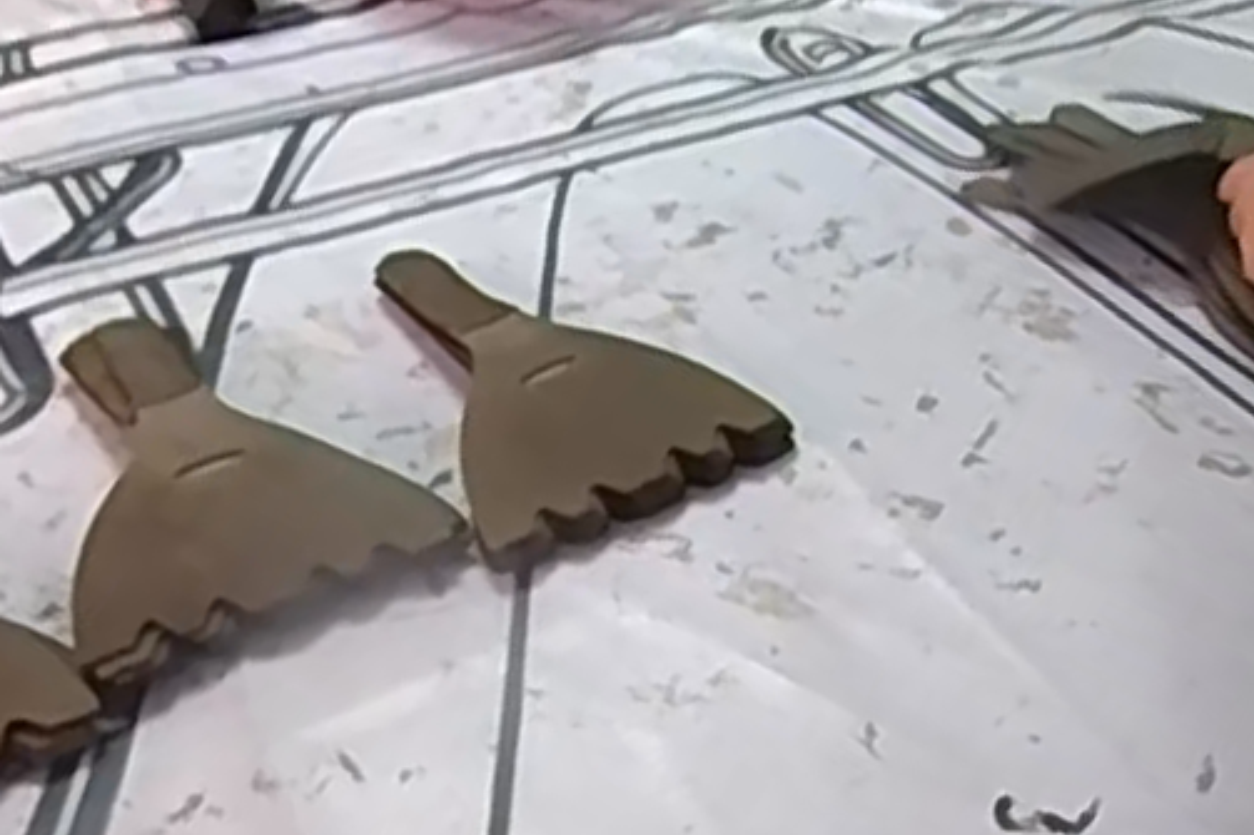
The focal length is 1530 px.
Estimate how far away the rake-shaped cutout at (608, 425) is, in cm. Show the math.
Edges: (420, 249), (539, 551)
True size ≈ 15.4 cm
Size in the image = √((539 - 420)² + (551 - 249)²) = 325 px
Distance = focal length × true size / size in the image = 1530 × 15.4 / 325 = 72.5 cm
